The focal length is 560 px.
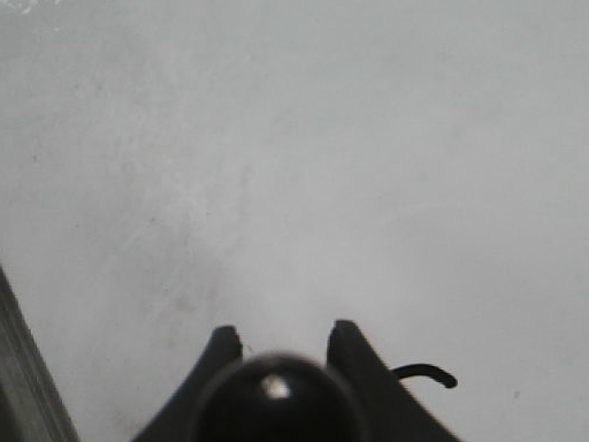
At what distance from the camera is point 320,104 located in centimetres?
20.5

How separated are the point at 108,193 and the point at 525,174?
155 mm

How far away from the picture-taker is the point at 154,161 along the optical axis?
0.735 feet

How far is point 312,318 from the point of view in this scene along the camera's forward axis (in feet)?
0.598

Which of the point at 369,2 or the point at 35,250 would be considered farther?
the point at 35,250

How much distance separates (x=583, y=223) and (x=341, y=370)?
0.105 meters

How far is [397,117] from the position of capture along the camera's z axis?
0.631ft

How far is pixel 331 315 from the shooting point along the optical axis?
181mm

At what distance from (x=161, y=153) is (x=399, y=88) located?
9.6 cm

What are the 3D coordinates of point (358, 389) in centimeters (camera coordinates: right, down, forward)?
(1.0, 2.6, 8.6)

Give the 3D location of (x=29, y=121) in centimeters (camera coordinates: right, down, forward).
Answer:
(-12.2, -4.6, 25.9)

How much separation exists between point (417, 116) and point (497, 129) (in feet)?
0.085

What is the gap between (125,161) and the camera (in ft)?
0.754

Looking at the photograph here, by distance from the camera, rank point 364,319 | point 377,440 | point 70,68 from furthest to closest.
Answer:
1. point 70,68
2. point 364,319
3. point 377,440

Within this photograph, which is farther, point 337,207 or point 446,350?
point 337,207

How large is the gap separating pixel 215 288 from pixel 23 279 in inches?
3.44

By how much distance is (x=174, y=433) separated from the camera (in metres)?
0.076

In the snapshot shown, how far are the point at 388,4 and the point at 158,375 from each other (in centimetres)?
15.6

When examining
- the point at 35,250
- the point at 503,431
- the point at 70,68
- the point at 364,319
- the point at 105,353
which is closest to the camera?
the point at 503,431

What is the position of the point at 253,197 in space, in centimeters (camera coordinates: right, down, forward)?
(-1.5, -0.9, 20.3)

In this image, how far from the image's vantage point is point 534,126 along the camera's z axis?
17.6cm

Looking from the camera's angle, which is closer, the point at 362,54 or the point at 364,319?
the point at 364,319

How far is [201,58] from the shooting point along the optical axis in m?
0.232
